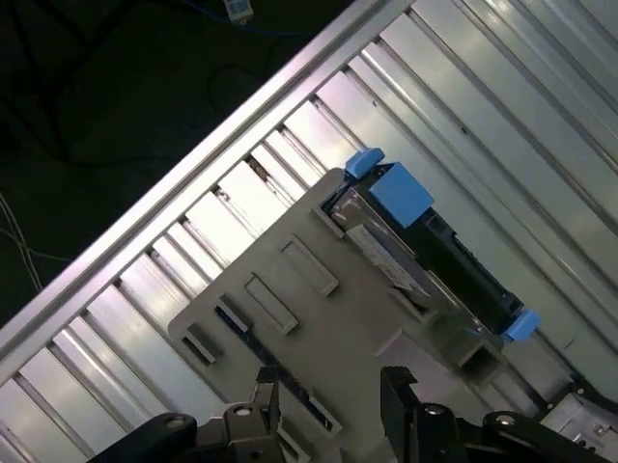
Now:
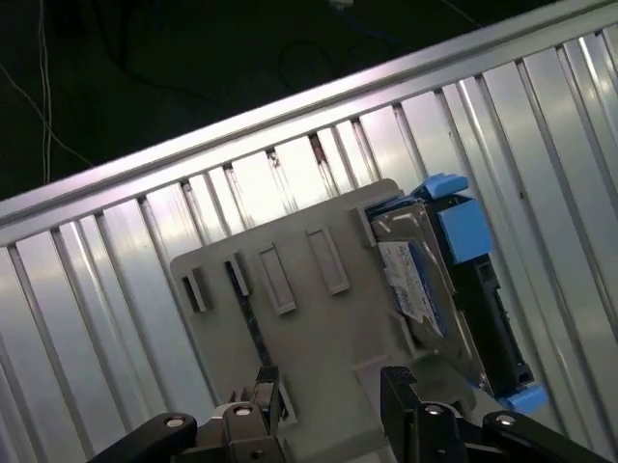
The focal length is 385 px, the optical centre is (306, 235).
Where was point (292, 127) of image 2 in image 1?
[227, 158]
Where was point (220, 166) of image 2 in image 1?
[176, 221]
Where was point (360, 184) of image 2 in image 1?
[310, 184]
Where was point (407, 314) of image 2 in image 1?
[399, 287]
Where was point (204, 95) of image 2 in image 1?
[154, 156]
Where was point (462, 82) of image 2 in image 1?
[364, 52]
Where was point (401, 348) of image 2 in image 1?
[410, 318]
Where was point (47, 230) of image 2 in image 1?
[43, 347]
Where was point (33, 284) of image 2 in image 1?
[50, 401]
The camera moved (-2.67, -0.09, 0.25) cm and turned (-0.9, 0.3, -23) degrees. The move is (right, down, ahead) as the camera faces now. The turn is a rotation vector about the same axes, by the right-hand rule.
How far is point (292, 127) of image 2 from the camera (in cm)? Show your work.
Match in image 1: (227, 158)
Lens distortion: small
Without the rotation = (227, 158) rotated by (0.9, -0.3, 23) degrees = (262, 126)
Parallax in x = 262 - 292 = -30 px
Pixels from centre = 262 - 306 = -44 px
Depth = (focal length * move right - pixels from centre * move ahead) / parallax = (385 * (-2.67) - (-44) * 0.25) / (-30) = (-1027.95 - (-11)) / (-30) = -1016.95 / (-30) = 33.9 cm
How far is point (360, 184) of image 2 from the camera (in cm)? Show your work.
Match in image 1: (310, 184)
Lens distortion: small
Without the rotation = (310, 184) rotated by (0.9, -0.3, 23) degrees = (329, 183)
Parallax in x = 329 - 360 = -31 px
Pixels from centre = 329 - 306 = 23 px
Depth = (focal length * move right - pixels from centre * move ahead) / parallax = (385 * (-2.67) - 23 * 0.25) / (-31) = (-1027.95 - 5.75) / (-31) = -1033.7 / (-31) = 33.3 cm
